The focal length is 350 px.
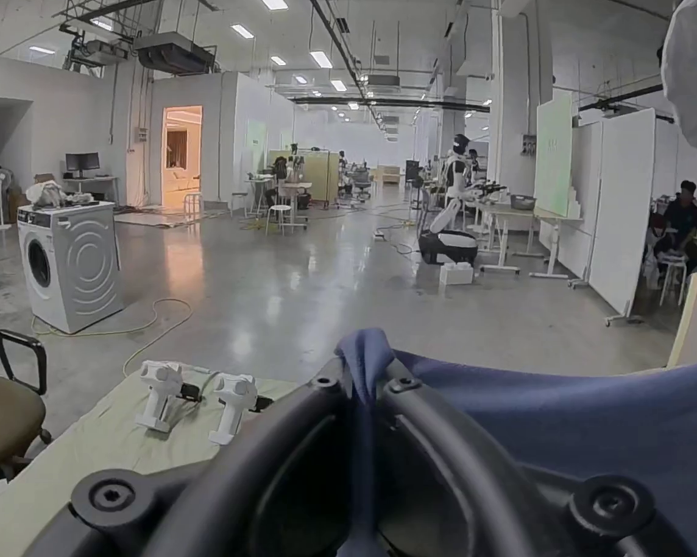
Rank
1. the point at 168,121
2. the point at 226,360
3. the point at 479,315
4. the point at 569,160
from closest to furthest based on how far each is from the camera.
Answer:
1. the point at 226,360
2. the point at 479,315
3. the point at 569,160
4. the point at 168,121

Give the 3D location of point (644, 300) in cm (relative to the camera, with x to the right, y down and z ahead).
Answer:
(301.8, 38.6, 272.9)

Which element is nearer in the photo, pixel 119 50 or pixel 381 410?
pixel 381 410

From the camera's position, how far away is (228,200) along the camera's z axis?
6.62m

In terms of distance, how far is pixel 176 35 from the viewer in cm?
468.1

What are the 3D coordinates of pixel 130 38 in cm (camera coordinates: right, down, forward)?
(-438.0, -438.6, 469.0)

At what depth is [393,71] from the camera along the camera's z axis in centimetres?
659.6

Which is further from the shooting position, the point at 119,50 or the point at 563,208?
the point at 119,50

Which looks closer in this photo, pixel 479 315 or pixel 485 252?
pixel 479 315

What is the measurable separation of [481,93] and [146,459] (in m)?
7.61

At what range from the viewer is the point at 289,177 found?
622.6cm

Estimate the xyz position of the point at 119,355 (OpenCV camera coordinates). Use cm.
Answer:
(-141.4, 53.7, 185.6)

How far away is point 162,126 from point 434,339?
22.986ft

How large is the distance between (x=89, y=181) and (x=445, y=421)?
7685mm

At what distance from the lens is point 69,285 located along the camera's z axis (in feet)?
5.98

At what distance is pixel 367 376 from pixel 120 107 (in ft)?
26.22

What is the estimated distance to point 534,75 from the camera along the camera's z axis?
4681 millimetres

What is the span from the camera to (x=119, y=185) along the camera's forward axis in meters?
6.06

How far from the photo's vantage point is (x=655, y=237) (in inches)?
110.81

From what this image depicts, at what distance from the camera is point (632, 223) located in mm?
2240

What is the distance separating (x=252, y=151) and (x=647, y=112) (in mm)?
6807

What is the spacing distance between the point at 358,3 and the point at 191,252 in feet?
19.64

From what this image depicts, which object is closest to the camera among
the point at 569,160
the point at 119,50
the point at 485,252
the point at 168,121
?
the point at 569,160
